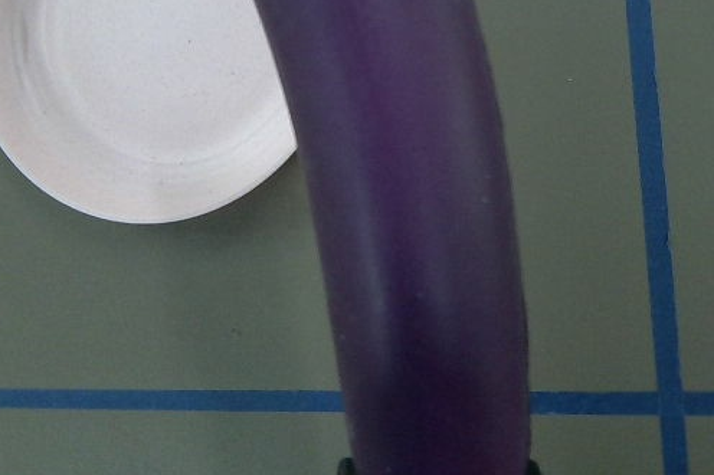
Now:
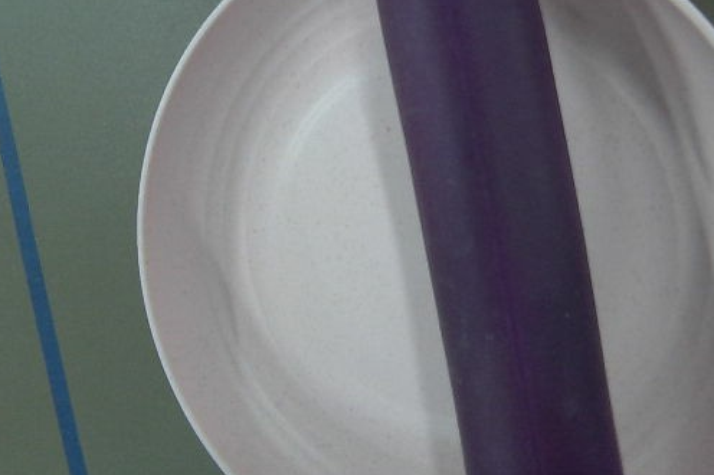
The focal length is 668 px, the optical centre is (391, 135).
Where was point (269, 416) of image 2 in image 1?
[37, 118]
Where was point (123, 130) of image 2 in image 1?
out of view
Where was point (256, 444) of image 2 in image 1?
[23, 131]
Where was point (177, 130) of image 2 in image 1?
out of view
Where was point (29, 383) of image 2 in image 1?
out of view
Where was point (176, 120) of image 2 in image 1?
out of view
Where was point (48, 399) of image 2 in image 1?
out of view
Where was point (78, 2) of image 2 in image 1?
out of view
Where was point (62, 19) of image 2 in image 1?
out of view
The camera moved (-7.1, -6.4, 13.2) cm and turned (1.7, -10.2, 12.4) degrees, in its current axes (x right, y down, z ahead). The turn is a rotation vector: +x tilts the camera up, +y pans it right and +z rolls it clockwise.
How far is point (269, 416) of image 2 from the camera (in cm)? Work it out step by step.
Same point in image 1: (37, 118)
Lens distortion: small
Corrected for the turn = (37, 118) rotated by (-1.7, 10.2, -12.4) degrees = (183, 197)
Parallax in y = 197 - 416 = -219 px
Pixels from centre = 197 - 135 = 62 px
Depth = (focal length * move down - pixels from centre * move ahead) / parallax = (668 * (-6.4) - 62 * 13.2) / (-219) = (-4275.2 - 818.4) / (-219) = -5093.6 / (-219) = 23.3 cm
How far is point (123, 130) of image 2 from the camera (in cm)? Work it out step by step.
Same point in image 1: out of view, so can't triangulate
Estimated depth: about 27.4 cm
